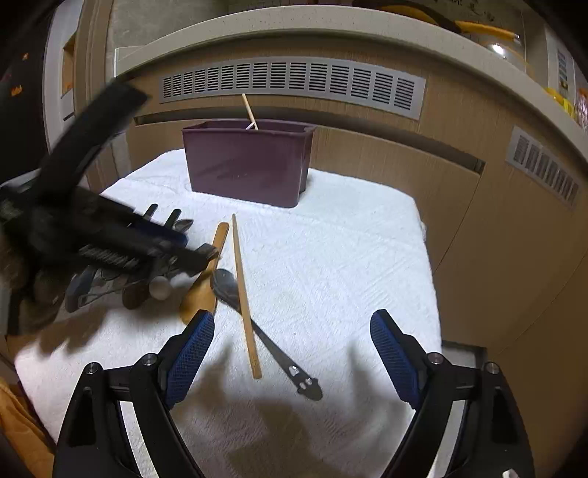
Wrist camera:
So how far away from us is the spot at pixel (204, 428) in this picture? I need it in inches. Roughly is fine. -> 4 inches from the camera.
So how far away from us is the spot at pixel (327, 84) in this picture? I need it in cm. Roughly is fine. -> About 31 centimetres from the camera.
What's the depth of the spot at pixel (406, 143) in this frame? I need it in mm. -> Around 336 millimetres.
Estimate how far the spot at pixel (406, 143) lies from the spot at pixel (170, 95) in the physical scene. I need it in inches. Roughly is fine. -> Best guess: 21 inches.
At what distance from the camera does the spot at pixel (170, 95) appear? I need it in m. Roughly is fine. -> I'd say 0.40 metres.
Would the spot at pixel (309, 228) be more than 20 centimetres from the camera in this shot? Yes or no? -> Yes.
